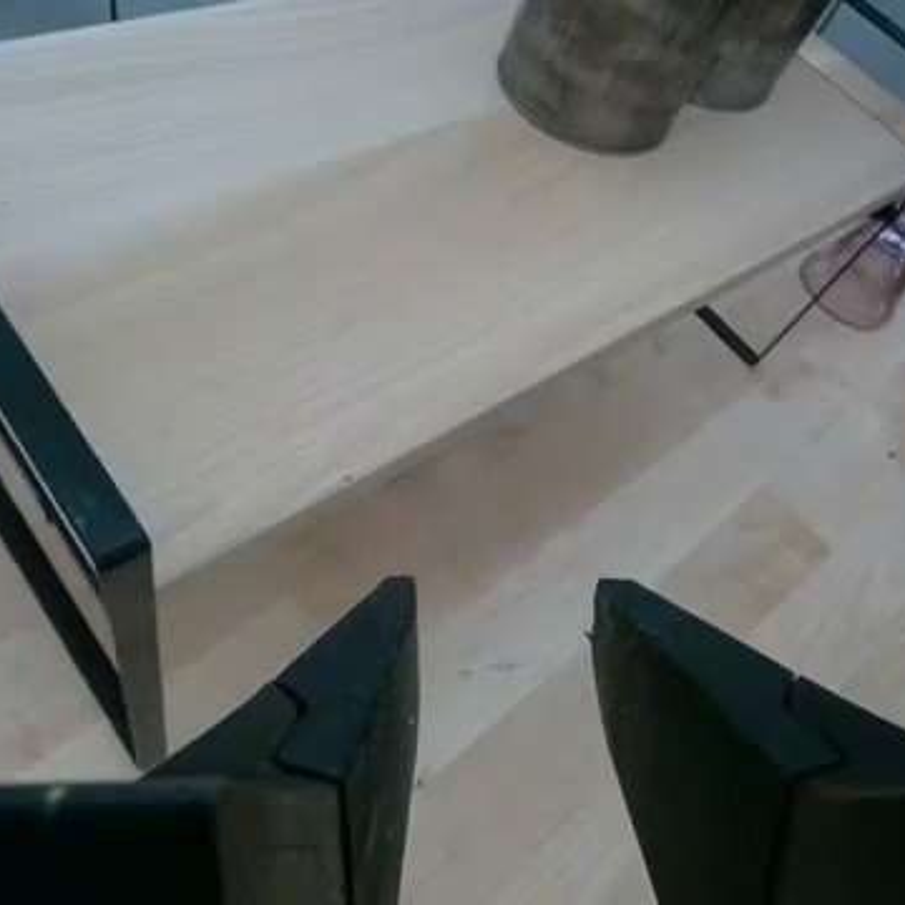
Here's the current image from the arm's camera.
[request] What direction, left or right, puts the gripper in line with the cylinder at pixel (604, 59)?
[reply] right
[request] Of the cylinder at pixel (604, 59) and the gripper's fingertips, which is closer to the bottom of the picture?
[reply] the gripper's fingertips
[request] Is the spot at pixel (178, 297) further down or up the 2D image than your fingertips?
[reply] up
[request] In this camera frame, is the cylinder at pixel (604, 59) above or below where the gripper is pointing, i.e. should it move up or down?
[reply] up
